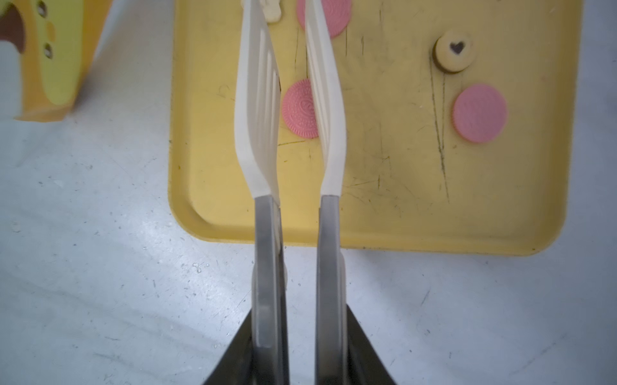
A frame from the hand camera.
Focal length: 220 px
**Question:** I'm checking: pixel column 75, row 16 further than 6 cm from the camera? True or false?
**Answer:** True

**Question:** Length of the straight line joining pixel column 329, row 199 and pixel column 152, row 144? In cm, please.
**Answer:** 16

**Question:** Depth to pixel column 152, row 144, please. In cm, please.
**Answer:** 17

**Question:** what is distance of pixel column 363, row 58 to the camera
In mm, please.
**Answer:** 171

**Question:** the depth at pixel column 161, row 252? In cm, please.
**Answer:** 17

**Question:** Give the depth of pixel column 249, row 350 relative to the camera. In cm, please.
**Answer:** 7

